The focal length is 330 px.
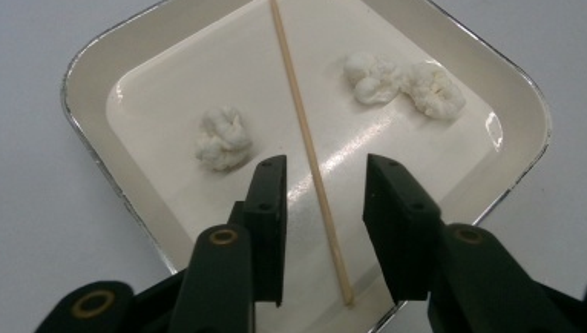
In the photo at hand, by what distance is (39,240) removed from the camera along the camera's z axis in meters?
0.121

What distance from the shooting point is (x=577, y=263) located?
12.5 cm

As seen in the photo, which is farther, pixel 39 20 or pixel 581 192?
pixel 39 20

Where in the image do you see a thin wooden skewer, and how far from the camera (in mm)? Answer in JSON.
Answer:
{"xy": [305, 134], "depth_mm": 138}

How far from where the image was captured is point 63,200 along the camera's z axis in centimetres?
12.8

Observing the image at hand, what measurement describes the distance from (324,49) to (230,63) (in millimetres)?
44

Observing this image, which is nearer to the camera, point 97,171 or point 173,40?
point 97,171

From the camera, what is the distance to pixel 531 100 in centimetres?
13.3

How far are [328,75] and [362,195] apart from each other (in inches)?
2.26

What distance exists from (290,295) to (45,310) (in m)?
0.084

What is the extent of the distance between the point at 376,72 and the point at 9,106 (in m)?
0.157

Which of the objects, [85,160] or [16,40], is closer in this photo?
[85,160]

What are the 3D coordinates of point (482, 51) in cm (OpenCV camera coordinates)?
(8.0, -4.9, 14.1)

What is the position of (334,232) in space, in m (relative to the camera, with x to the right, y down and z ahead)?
(0.015, 0.024, 0.123)

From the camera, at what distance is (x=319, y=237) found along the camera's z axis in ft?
0.405

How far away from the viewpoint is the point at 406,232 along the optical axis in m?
0.069

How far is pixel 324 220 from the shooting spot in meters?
0.126

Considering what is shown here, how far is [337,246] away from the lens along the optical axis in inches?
4.78
